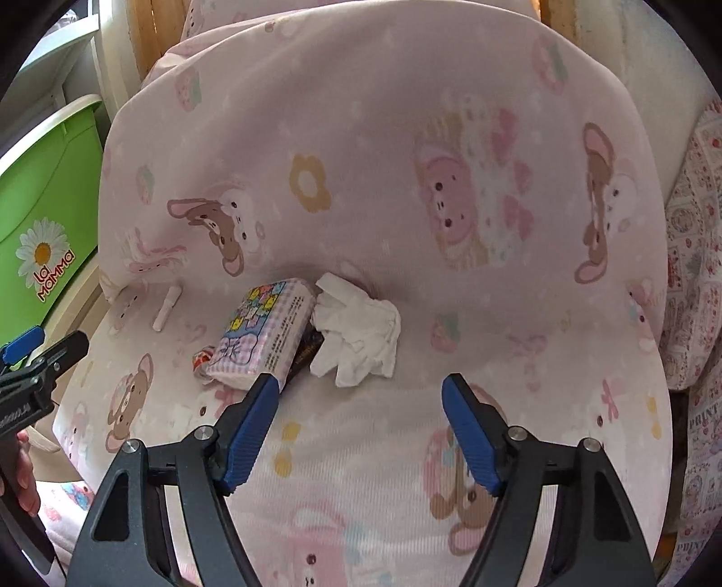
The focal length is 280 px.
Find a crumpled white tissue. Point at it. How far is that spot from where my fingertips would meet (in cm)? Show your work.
Where the fingertips would meet: at (363, 381), depth: about 12.9 cm
Crumpled white tissue: at (359, 332), depth: about 16.2 cm
Forward = object depth - fingertip depth = 16.2 - 12.9 = 3.3 cm
Right of the fingertips: about -0.2 cm
Down from the fingertips: about -2.0 cm
Total distance = sqrt(forward^2 + right^2 + down^2) = sqrt(3.3^2 + (-0.2)^2 + (-2.0)^2) = 3.9 cm
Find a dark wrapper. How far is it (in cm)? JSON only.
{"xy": [309, 355], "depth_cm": 17.1}
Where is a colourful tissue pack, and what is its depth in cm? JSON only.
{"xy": [262, 332], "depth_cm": 14.9}
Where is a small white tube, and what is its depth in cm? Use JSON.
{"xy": [167, 307], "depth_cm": 22.2}
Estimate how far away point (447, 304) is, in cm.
17.5
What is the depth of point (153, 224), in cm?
16.0
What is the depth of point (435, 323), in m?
0.184
